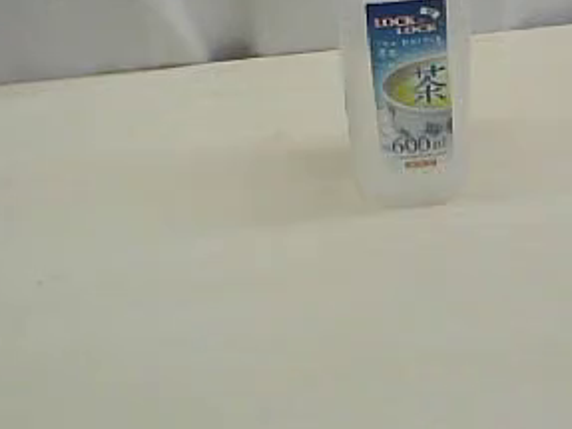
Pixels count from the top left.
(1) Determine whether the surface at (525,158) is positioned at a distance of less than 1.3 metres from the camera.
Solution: Yes
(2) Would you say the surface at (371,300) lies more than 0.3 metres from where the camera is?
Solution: Yes
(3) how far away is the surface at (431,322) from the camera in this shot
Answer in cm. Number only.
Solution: 43.7
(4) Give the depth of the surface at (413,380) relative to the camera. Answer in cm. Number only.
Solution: 41.0
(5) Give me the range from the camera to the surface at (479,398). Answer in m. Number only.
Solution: 0.397
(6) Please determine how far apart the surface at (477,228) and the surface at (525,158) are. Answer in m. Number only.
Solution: 0.073
